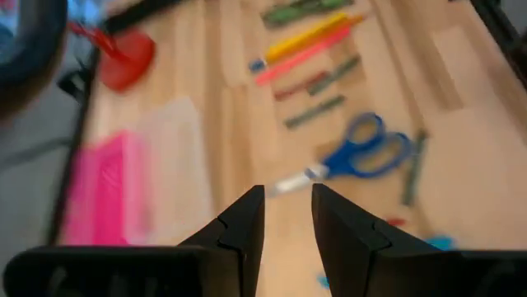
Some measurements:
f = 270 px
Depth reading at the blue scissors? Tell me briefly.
Around 325 millimeters.

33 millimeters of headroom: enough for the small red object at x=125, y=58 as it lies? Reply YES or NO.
NO.

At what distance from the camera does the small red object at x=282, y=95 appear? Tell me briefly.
Around 401 millimeters.

